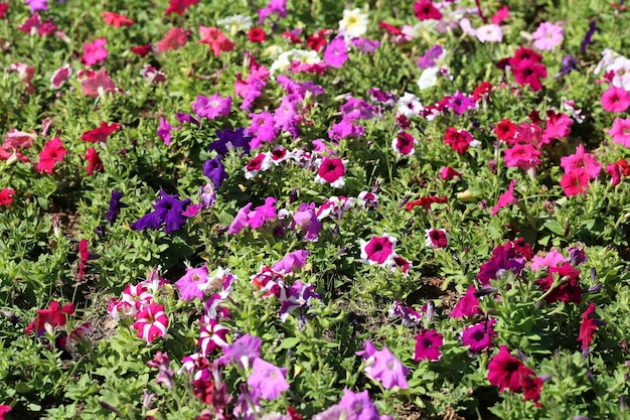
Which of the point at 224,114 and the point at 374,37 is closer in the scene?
the point at 224,114

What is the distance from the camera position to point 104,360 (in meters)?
3.84

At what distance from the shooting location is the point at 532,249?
14.8 ft

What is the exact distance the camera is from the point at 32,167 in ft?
16.6

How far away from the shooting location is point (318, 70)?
5.47 meters

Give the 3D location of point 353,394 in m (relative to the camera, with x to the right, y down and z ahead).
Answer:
(0.16, 0.74, 3.29)

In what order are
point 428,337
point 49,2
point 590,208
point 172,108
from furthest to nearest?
point 49,2, point 172,108, point 590,208, point 428,337

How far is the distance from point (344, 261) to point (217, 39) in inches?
88.2

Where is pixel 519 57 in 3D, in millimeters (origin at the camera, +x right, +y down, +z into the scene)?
(1357, -1007, 5438)

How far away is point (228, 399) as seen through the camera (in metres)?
3.22

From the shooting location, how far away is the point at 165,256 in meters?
4.46

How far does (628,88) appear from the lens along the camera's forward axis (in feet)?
17.3

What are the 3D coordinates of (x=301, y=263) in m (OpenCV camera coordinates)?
(-0.07, 0.26, 4.01)

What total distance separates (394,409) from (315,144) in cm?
188

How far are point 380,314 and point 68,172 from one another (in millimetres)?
2148

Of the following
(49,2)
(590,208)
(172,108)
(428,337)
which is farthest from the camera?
(49,2)

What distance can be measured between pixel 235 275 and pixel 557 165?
220cm

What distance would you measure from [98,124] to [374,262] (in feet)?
7.54

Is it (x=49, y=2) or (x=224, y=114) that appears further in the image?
(x=49, y=2)

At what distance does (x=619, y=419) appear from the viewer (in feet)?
10.9

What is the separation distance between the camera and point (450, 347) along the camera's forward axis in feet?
11.9

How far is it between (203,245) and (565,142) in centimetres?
226

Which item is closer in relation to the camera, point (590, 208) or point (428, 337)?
point (428, 337)
